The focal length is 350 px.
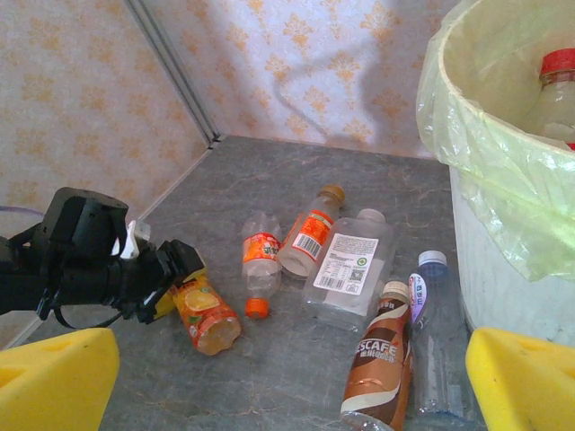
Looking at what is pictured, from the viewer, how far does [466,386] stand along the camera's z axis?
0.333m

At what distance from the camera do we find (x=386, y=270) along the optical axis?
0.429m

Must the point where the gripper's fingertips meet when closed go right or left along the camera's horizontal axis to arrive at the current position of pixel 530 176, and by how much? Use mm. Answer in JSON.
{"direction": "right", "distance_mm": 106}

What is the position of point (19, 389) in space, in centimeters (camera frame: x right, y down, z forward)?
(-4.8, 3.2, 6.2)

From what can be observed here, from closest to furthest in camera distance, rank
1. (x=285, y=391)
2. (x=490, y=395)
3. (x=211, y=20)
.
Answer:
(x=490, y=395), (x=285, y=391), (x=211, y=20)

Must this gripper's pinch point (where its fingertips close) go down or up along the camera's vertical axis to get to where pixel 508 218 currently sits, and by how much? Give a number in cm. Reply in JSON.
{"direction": "up", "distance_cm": 3.2}

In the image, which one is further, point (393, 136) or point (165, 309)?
point (393, 136)

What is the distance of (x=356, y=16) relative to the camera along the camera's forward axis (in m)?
0.494

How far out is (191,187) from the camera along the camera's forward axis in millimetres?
758

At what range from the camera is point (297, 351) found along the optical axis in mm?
431

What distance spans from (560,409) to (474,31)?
26.8 centimetres

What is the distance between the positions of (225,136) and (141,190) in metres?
0.243

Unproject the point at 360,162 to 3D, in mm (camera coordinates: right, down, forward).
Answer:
(126, -90, 637)

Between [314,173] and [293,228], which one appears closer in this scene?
[293,228]

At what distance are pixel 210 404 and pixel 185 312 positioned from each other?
4.47 inches

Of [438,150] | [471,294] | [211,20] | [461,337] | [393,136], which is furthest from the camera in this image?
[211,20]

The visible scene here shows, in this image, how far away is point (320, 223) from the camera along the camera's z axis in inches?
19.33

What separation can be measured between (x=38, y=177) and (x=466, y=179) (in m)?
0.731

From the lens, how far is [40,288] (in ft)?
1.118

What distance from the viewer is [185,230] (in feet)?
2.178

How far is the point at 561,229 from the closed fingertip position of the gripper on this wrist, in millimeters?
138

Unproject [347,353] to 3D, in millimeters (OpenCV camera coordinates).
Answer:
(66, 165, 411)

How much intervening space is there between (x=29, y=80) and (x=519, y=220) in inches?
29.73

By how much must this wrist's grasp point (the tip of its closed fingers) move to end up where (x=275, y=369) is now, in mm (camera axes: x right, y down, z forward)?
(-20, 155, 331)

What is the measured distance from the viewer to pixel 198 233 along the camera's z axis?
646mm

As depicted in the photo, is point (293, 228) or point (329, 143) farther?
point (329, 143)

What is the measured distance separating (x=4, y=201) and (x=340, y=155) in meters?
0.612
